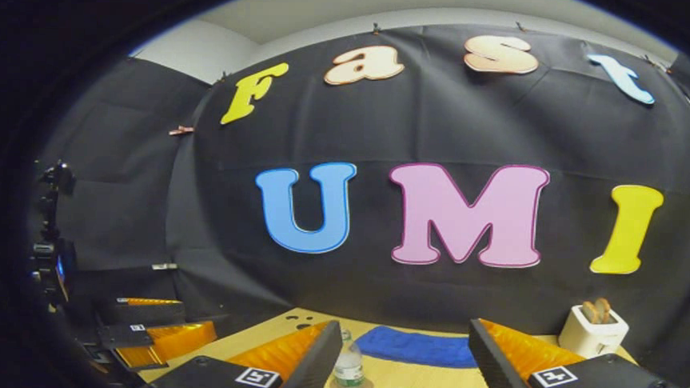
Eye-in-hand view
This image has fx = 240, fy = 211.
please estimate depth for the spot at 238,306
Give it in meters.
0.789 m
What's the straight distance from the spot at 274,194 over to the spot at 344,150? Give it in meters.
0.274 m
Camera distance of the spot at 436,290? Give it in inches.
21.1 in
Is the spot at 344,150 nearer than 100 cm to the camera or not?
Yep
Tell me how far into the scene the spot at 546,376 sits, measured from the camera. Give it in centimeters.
3.5 cm
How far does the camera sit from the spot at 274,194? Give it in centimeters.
74.6 cm
